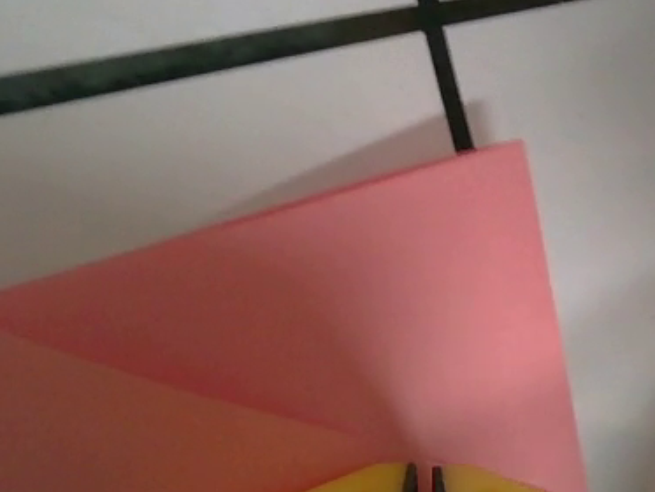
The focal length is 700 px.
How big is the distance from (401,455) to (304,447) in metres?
0.02

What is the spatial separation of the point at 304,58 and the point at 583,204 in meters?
0.06

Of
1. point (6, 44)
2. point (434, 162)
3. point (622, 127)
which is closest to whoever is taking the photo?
point (6, 44)

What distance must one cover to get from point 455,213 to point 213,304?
3.8cm

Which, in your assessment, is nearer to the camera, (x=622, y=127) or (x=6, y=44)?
(x=6, y=44)

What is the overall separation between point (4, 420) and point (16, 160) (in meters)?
0.03

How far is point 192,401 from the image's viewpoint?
8.1 cm

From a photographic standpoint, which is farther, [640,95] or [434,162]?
[640,95]

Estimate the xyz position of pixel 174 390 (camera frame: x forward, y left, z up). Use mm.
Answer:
(80, 17, -16)

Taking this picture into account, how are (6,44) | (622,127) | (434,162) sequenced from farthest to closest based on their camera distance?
1. (622,127)
2. (434,162)
3. (6,44)

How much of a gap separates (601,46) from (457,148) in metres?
0.04

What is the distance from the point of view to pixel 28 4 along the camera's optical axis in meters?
0.08

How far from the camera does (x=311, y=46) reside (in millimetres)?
92

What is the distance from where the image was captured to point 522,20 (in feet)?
0.36

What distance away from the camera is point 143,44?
8.2cm

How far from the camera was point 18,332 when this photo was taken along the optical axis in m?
0.07

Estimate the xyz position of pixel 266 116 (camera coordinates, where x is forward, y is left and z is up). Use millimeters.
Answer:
(89, 7, 16)

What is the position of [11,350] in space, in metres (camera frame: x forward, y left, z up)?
(0.073, 0.031, -0.010)

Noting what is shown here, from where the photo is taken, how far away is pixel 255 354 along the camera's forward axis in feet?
0.28

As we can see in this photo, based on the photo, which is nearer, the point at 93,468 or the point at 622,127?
the point at 93,468

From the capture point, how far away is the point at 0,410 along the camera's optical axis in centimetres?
7.2

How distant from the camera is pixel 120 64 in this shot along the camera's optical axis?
0.08 metres
